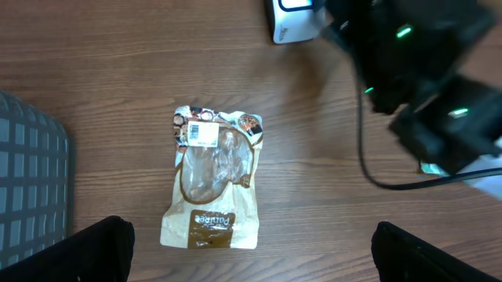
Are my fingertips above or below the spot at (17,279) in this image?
The fingertips appear above the spot at (17,279) in the image.

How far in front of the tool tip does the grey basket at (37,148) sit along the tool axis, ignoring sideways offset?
Looks like 20.8 cm.

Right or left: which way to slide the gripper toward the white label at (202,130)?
Pretty sure it's left.

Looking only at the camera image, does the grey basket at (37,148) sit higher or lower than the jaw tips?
The grey basket at (37,148) is higher in the camera image.

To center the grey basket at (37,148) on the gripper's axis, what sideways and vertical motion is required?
The gripper should go 27.0 cm left and 7.4 cm down.

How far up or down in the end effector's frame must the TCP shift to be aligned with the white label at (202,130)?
Move 9.2 cm down.

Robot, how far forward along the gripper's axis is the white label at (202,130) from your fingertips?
30.5 cm in the pointing direction.

